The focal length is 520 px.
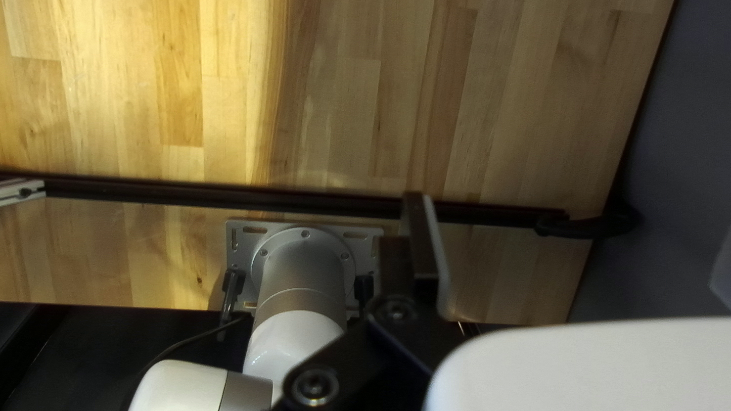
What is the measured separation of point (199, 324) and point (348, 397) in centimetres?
98.0

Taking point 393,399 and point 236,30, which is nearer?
point 393,399

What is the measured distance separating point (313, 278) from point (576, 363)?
0.461 m

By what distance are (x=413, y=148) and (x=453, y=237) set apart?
0.127 metres

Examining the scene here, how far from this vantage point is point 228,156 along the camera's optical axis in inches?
22.79

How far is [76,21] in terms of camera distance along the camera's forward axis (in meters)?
0.511

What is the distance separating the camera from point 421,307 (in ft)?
0.336

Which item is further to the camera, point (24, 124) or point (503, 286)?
point (503, 286)

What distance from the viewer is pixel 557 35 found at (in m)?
0.558

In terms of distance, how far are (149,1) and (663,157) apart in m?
0.550

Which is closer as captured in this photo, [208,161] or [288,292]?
[288,292]

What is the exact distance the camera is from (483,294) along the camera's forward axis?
0.683 meters

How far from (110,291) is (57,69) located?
266 millimetres

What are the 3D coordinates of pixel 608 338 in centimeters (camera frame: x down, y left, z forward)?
(1.9, -3.5, 7.5)

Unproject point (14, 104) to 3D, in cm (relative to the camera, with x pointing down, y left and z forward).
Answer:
(-10.5, 36.4, 53.7)

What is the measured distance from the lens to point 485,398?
0.068 metres

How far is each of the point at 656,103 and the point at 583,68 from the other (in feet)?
0.293

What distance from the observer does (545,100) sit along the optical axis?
0.585m

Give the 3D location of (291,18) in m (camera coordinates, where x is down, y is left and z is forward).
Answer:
(-0.187, 0.075, 0.527)

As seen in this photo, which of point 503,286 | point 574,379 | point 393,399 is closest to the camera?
point 574,379

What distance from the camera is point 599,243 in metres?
0.662

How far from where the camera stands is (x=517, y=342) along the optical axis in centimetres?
7.5

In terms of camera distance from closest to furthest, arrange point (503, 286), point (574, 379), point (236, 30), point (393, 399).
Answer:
point (574, 379)
point (393, 399)
point (236, 30)
point (503, 286)
